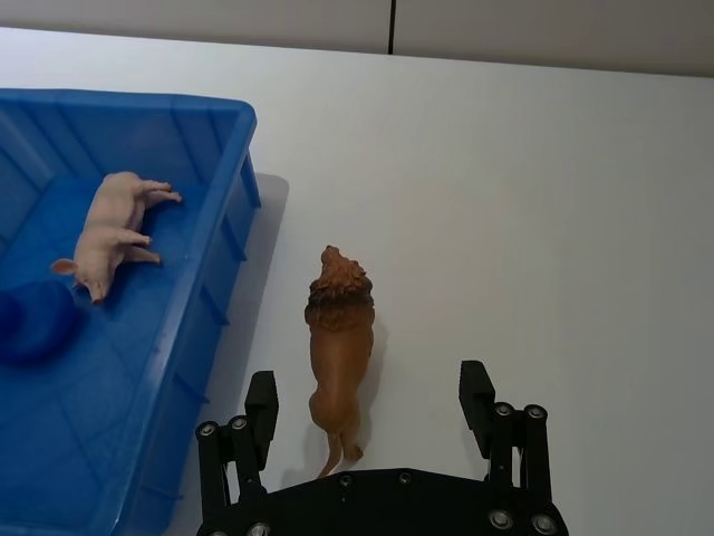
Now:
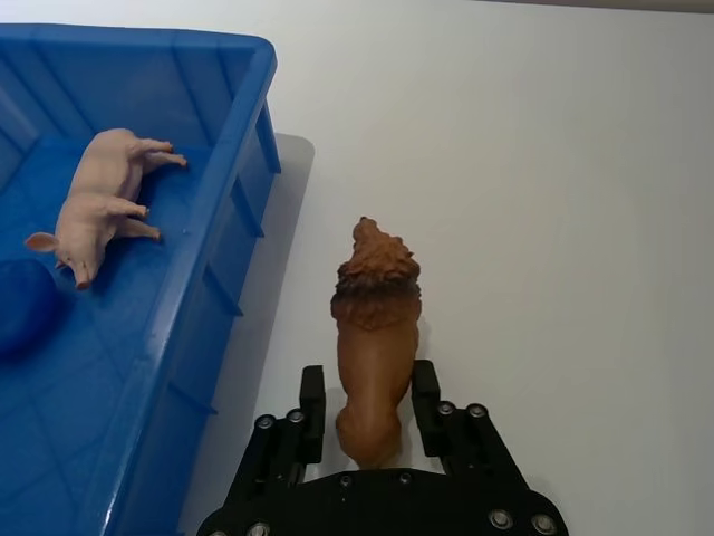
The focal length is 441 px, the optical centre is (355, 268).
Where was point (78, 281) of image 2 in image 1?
[93, 299]
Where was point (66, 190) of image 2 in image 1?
[78, 222]
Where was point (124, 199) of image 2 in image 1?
[131, 230]
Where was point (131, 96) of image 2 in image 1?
[135, 145]
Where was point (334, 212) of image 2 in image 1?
[305, 239]
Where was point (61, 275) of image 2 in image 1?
[77, 293]
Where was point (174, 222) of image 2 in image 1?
[171, 249]
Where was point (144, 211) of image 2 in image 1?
[148, 241]
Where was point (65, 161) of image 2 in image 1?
[76, 197]
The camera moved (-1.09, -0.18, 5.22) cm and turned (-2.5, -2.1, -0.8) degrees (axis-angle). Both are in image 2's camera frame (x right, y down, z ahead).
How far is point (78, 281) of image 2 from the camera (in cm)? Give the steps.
Same point in image 1: (93, 299)
Lens distortion: small
Without the rotation = (93, 299) rotated by (2.5, 2.1, 0.8) degrees = (115, 276)
Parallax in x = 115 - 78 = 37 px
Pixels from centre = 115 - 355 = -240 px
Depth = (focal length * move right - pixels from centre * move ahead) / parallax = (441 * (-1.09) - (-240) * 5.22) / 37 = (-480.69 - (-1252.8)) / 37 = 772.11 / 37 = 20.9 cm
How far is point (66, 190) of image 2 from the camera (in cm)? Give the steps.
Same point in image 1: (78, 222)
Lens distortion: small
Without the rotation = (78, 222) rotated by (2.5, 2.1, 0.8) degrees = (99, 200)
Parallax in x = 99 - 66 = 33 px
Pixels from centre = 99 - 355 = -256 px
Depth = (focal length * move right - pixels from centre * move ahead) / parallax = (441 * (-1.09) - (-256) * 5.22) / 33 = (-480.69 - (-1336.32)) / 33 = 855.63 / 33 = 25.9 cm
